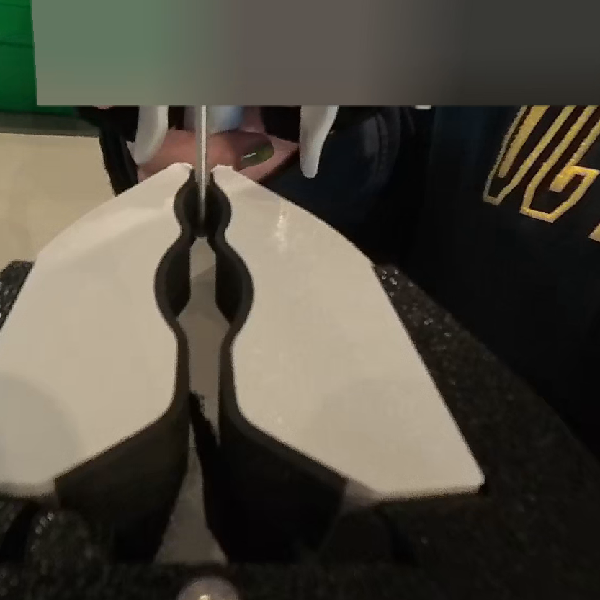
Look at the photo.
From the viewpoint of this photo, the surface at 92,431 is 6.9 cm away.
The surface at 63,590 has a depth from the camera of 5.3 cm.
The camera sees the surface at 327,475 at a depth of 7.0 cm.
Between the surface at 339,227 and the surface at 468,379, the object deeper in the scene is the surface at 339,227.
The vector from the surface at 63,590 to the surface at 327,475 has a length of 3.0 cm.
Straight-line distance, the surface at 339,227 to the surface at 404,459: 25.8 cm.
